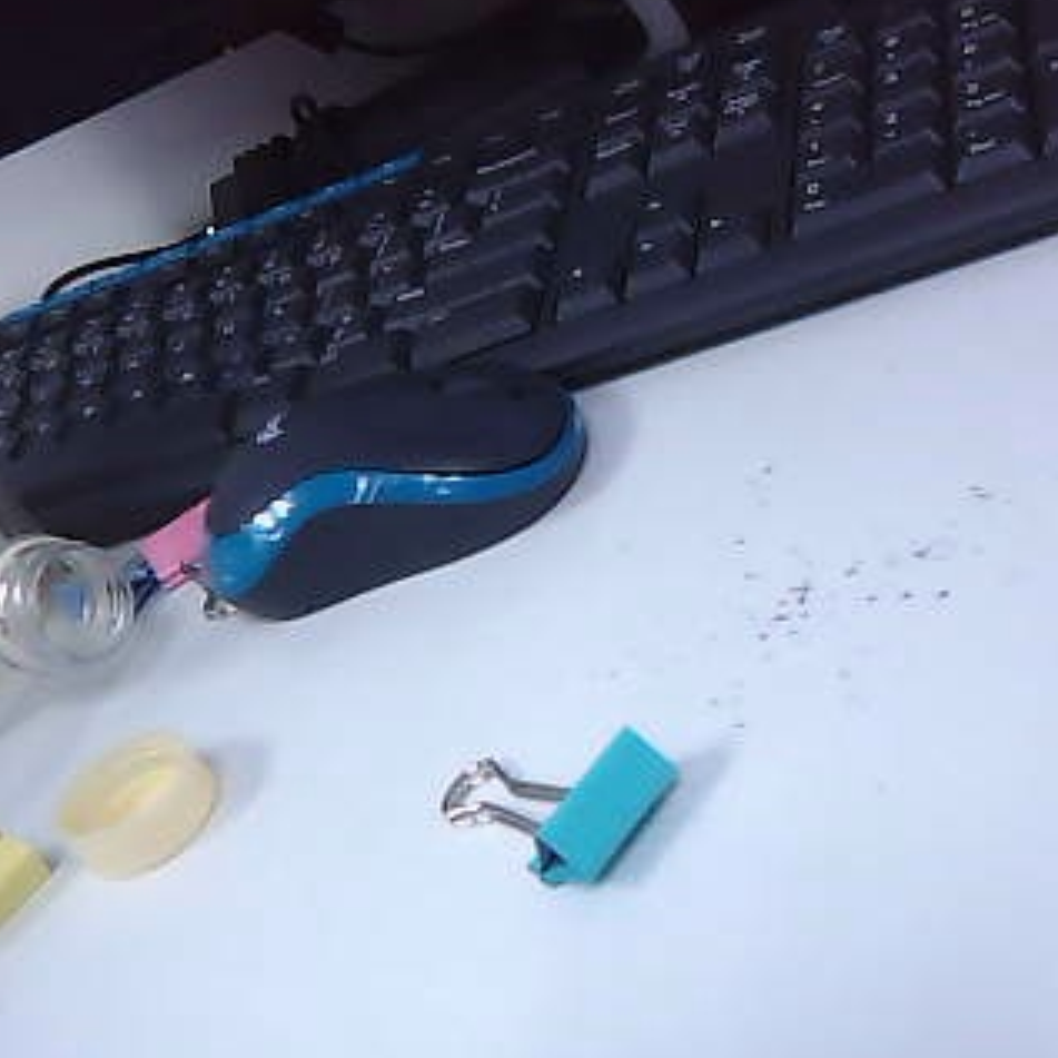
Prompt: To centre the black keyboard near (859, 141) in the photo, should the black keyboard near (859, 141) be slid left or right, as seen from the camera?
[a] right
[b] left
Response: [b]

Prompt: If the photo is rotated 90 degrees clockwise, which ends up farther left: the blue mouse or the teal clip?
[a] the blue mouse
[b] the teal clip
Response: [b]

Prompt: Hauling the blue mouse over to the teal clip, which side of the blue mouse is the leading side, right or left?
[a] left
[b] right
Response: [b]

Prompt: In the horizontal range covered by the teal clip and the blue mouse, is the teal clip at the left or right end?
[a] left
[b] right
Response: [b]

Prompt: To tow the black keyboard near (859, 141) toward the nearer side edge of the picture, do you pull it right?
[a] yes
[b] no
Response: [a]

